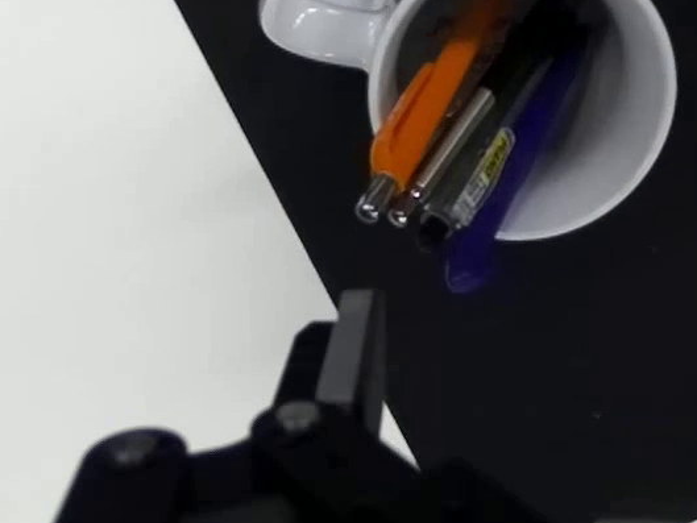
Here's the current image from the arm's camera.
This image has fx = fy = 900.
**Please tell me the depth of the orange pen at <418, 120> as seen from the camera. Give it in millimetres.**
I'd say 256 millimetres.

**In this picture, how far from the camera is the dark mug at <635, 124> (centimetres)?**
It's 26.7 centimetres away.

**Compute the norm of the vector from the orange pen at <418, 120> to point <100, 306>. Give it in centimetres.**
Estimated: 19.9 centimetres.

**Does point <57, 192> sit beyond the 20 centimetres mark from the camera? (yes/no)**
yes

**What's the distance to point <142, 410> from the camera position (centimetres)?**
Point <142, 410> sits about 42.0 centimetres away.

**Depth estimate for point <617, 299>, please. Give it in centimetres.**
38.4 centimetres, roughly.

